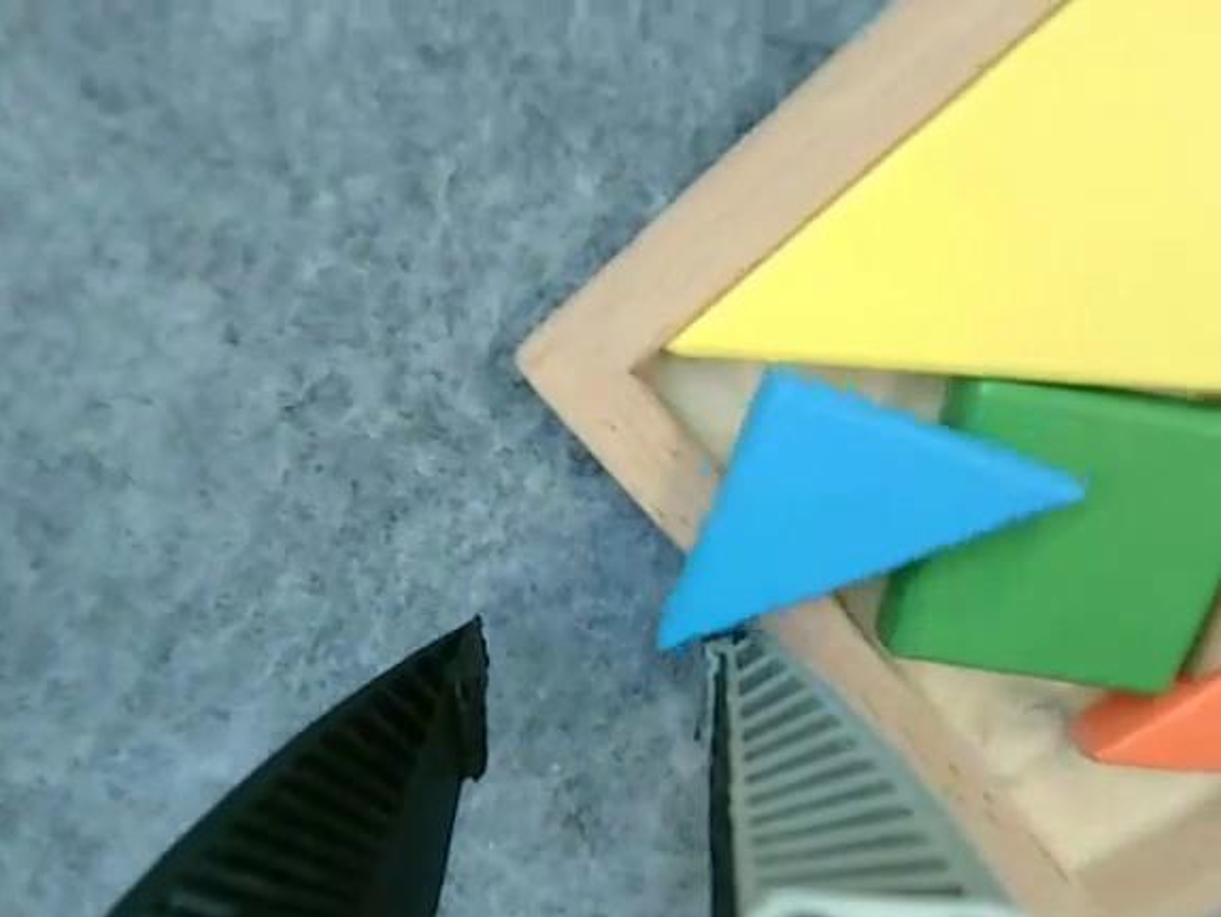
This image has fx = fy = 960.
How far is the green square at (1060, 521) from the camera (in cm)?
11.9
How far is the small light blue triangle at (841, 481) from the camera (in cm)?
10.5
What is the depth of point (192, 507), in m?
0.126
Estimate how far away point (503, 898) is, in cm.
14.8
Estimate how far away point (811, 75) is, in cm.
10.2
